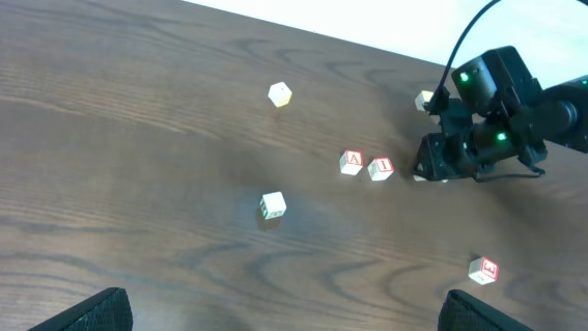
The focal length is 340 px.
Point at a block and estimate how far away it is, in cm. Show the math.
Location: (483, 269)
Endpoints: (478, 283), (489, 259)
Size in pixels = √((489 - 478)² + (283 - 259)²) = 26 px
Real size ≈ 4.4 cm
Depth = focal length · real size / size in pixels = 340 · 4.4 / 26 = 57.5 cm
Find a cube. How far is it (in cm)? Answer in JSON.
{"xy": [278, 92], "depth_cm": 62.1}
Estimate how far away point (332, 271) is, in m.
0.515
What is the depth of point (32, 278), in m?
0.417
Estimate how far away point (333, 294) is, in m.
0.499
